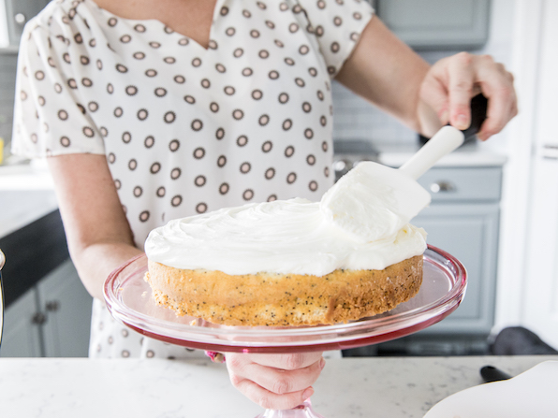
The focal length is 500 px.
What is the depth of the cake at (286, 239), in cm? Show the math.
Endpoints: (150, 286), (429, 200)
Actual span ≈ 26.2 cm
Span in the image = √((429 − 150)² + (286 − 200)²) = 292 px
Depth = focal length × actual span / span in the image = 500 × 26.2 / 292 = 44.9 cm
